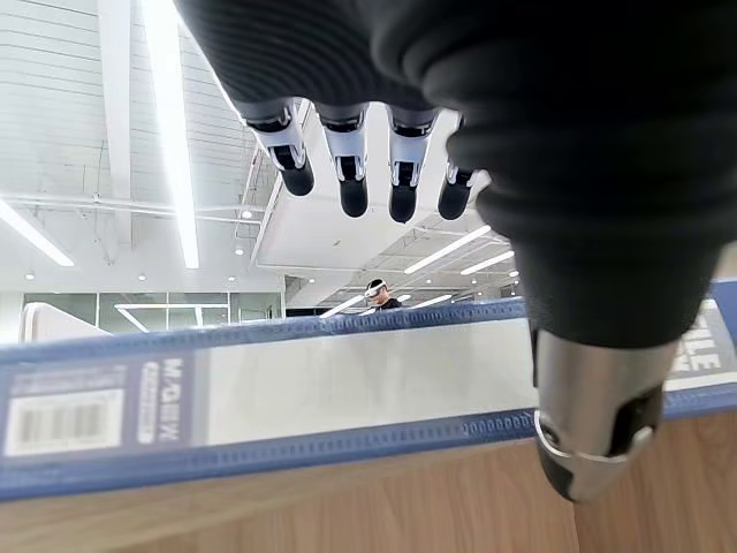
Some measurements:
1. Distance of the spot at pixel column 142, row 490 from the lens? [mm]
79 mm
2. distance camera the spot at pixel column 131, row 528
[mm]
102 mm
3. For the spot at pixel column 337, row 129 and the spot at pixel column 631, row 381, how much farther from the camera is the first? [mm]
83 mm
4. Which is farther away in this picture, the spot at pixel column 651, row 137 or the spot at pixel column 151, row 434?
the spot at pixel column 151, row 434
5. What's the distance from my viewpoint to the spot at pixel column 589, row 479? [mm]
79 mm
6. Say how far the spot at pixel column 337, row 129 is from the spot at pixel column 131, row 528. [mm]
151 mm
